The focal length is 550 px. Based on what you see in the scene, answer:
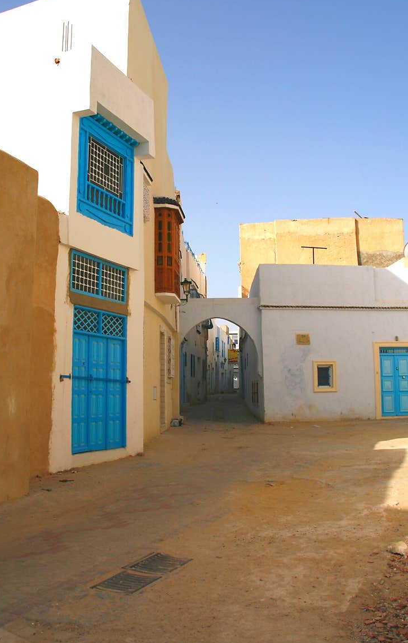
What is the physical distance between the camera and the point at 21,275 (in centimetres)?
687

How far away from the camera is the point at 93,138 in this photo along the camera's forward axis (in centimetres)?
968

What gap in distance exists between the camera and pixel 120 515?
6138 mm

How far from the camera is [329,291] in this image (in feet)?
57.3

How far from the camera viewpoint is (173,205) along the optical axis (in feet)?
46.4

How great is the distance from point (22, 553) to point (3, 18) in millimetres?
10378

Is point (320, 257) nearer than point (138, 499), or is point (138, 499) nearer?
point (138, 499)

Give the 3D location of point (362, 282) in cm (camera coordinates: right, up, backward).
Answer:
(506, 127, -1767)

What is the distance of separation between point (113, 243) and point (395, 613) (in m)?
7.81

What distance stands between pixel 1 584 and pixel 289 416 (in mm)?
13511

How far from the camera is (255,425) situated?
1680cm

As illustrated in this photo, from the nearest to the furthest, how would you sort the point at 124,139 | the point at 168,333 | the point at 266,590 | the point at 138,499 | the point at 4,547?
1. the point at 266,590
2. the point at 4,547
3. the point at 138,499
4. the point at 124,139
5. the point at 168,333

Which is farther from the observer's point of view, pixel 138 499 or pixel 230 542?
pixel 138 499

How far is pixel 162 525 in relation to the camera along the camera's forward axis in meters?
5.64

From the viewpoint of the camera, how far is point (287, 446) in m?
11.4

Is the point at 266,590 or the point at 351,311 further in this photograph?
the point at 351,311

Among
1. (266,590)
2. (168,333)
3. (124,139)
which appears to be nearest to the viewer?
(266,590)

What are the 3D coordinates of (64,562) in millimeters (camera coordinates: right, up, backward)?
(-1148, -1988, -4549)

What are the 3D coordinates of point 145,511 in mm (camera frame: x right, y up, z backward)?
(-671, -2162, -6301)

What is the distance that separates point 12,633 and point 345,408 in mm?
14930

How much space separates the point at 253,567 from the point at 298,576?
39 centimetres

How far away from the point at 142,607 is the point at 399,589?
173 cm

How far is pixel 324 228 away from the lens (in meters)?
27.2
